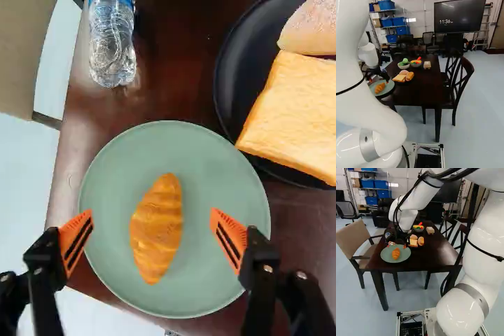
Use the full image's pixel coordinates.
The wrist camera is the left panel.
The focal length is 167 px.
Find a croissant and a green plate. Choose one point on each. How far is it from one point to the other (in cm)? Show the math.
Croissant: at (158, 227), depth ≈ 19.9 cm
Green plate: at (215, 157), depth ≈ 20.9 cm
Offset in the image plane ≈ 11.0 cm
Depth offset = 20.9 - 19.9 = 1.0 cm
Distance = sqrt(offset in the image plane^2 + depth offset^2) = sqrt(11.0^2 + 1.0^2) = 11.0 cm
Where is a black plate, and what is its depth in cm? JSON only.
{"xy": [230, 105], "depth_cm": 21.2}
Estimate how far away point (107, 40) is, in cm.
21.5
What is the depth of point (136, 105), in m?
0.26
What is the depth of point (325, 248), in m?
0.19
